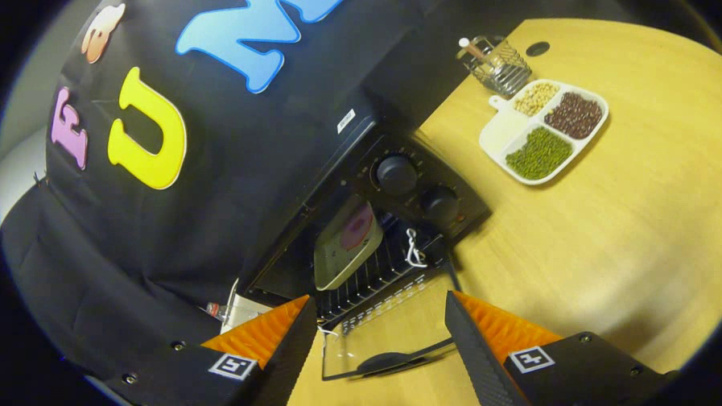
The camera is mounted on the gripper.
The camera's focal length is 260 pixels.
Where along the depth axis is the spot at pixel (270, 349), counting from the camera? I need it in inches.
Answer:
3.5 in
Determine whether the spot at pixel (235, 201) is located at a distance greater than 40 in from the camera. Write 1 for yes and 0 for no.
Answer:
0
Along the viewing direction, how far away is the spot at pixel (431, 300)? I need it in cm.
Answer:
26.0 cm
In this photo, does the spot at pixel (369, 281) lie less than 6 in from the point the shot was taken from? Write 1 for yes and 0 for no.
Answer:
0
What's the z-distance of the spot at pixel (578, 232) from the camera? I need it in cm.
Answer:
18.1 cm
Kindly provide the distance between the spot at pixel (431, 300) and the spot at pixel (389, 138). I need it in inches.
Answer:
7.9 in
